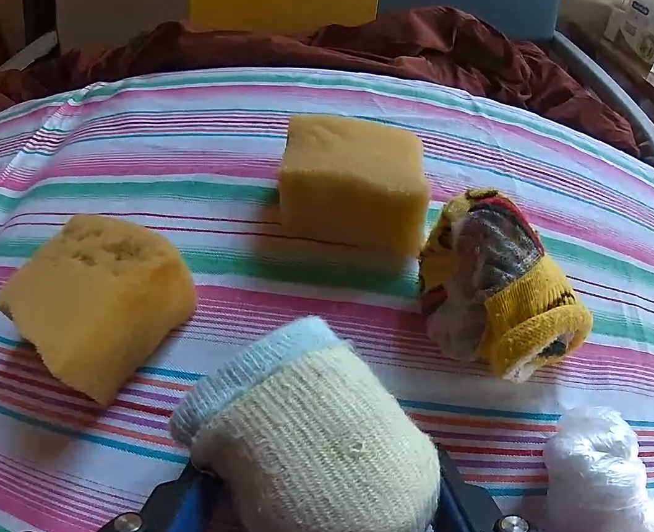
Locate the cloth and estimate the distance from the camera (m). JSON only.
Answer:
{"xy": [631, 311], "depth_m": 0.165}

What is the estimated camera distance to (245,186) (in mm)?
191

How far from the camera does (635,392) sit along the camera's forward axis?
0.444 feet

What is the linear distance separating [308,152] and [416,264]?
6.8 cm

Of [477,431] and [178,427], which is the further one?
[477,431]

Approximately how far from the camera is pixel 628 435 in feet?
0.29

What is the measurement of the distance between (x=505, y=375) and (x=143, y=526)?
116 millimetres

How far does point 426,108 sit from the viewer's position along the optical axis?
257 mm

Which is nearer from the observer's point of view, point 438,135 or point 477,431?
point 477,431

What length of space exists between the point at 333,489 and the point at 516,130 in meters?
0.28

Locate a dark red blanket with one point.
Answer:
[323, 46]

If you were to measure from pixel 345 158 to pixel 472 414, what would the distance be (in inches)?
4.43

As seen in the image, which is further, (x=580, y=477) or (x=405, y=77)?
(x=405, y=77)

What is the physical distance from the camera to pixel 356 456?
78 millimetres

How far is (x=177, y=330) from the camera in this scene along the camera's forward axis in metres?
0.14

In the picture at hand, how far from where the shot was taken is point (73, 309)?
0.332 feet

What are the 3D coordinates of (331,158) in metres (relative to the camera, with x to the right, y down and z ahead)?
(0.002, -0.045, 0.155)

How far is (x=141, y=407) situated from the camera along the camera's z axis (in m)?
0.12

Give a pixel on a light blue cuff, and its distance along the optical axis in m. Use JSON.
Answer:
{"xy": [262, 366], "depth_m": 0.094}

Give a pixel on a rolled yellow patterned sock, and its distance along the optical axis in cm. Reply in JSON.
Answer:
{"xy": [502, 280], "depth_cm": 11.4}

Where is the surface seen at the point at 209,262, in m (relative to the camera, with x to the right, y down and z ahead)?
(-0.051, -0.002, 0.160)
